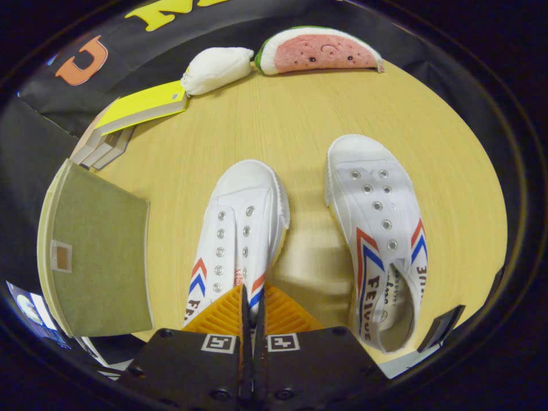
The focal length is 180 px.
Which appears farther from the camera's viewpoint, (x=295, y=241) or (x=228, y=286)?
(x=295, y=241)

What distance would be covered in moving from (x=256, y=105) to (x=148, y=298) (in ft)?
1.358

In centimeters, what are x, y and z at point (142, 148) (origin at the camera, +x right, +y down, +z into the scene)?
(-31.2, -16.3, 34.0)

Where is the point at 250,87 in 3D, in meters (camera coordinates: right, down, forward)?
(-0.041, -0.292, 0.312)

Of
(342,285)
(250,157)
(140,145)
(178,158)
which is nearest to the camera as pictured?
(342,285)

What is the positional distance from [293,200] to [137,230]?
23.6 cm

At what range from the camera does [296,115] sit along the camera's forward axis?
24.4 cm

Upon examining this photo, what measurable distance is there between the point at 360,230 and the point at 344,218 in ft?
0.060

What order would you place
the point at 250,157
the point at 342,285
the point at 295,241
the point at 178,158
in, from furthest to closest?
the point at 178,158 → the point at 250,157 → the point at 295,241 → the point at 342,285

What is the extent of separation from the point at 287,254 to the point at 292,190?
78mm

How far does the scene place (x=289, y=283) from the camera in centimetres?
16.5

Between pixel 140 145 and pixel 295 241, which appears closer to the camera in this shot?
pixel 295 241

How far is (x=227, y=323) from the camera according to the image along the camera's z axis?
0.079m

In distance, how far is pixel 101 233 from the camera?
15.3cm

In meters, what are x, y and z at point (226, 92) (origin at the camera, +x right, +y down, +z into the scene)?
(-0.097, -0.295, 0.327)

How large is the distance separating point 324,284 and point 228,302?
0.095 m

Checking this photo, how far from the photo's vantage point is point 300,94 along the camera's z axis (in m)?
0.261

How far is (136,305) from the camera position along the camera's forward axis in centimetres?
17.1

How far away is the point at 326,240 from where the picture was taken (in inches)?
6.74

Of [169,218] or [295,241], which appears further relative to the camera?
[169,218]

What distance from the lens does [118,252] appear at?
6.93 inches

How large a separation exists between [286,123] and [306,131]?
37 mm

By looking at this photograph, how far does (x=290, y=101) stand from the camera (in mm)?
260
